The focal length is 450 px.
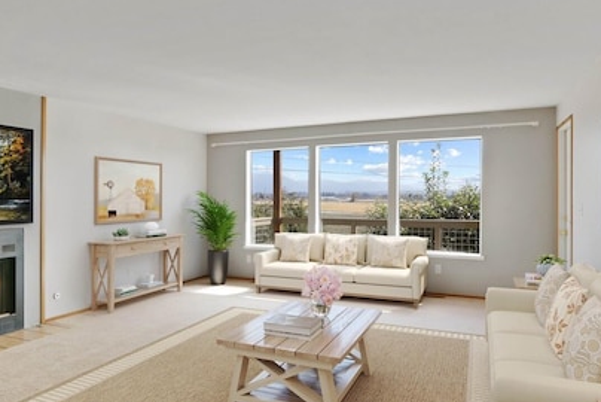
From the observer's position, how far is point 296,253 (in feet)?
21.4

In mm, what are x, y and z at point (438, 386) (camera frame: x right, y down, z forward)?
(952, 1292, 3248)

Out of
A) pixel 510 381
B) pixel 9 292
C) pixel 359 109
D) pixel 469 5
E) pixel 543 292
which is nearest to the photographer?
pixel 510 381

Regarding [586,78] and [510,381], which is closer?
[510,381]

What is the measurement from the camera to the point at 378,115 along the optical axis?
5982mm

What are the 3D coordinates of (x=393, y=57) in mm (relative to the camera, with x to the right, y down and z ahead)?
(697, -1095, 3470)

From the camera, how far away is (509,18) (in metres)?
2.76

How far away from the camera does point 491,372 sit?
2722 millimetres

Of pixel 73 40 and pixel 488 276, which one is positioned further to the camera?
pixel 488 276

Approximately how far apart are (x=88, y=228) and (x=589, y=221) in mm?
5064

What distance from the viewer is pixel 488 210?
596cm

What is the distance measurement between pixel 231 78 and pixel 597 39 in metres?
2.74

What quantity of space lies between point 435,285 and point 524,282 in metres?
1.65

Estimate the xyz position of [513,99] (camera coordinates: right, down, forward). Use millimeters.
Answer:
(2311, -1116, 5065)

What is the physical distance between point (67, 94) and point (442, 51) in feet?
12.0

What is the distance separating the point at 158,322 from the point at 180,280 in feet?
5.17

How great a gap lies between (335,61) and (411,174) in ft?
10.6

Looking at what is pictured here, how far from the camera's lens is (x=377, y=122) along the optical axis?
6.44m

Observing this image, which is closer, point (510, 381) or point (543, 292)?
point (510, 381)

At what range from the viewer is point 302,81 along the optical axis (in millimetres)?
4144

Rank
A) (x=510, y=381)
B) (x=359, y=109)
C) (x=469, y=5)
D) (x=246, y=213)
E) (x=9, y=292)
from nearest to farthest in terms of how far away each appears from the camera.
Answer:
1. (x=510, y=381)
2. (x=469, y=5)
3. (x=9, y=292)
4. (x=359, y=109)
5. (x=246, y=213)

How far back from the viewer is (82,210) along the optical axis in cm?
514

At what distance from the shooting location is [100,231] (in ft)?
17.7
